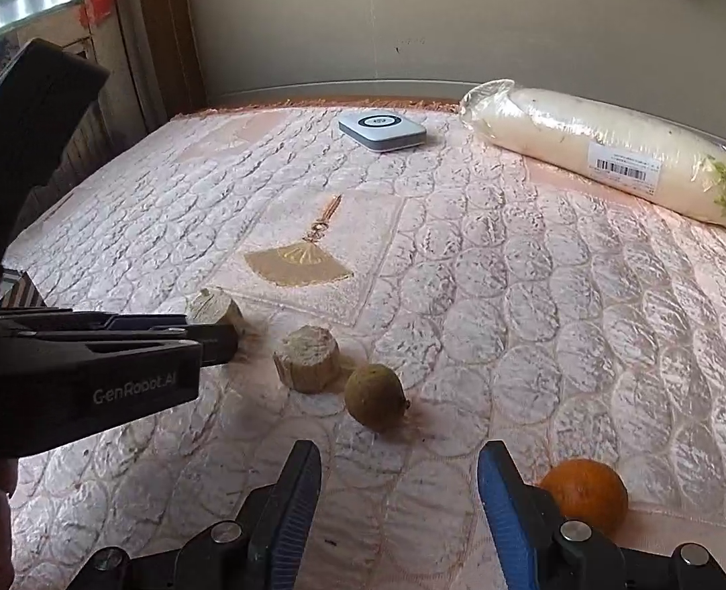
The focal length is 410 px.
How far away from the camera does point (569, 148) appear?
0.292 m

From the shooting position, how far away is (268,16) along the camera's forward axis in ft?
2.065

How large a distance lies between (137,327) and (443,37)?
64.2 cm

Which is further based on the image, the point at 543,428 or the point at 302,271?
the point at 302,271

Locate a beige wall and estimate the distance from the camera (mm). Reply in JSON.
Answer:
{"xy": [523, 6], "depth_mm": 500}

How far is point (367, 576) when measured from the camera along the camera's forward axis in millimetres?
114

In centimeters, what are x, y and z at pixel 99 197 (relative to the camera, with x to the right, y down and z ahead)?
(-30.6, -12.2, 40.3)

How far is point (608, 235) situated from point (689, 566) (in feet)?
0.796

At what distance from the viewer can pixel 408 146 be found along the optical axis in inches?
14.74

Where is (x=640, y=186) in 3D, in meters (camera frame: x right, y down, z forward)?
(0.217, -0.095, 0.269)

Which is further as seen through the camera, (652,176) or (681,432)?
(652,176)

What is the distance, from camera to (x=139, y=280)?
258 millimetres

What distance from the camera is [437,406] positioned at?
6.48 inches

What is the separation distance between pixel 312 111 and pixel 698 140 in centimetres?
43.1

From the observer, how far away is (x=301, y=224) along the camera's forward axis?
0.284 meters

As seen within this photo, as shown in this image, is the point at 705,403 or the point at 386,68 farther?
the point at 386,68

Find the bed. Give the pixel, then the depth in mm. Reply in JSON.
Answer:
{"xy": [590, 341], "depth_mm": 182}

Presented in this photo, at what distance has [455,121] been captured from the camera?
424 millimetres

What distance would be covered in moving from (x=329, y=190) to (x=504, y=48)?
1.549 feet
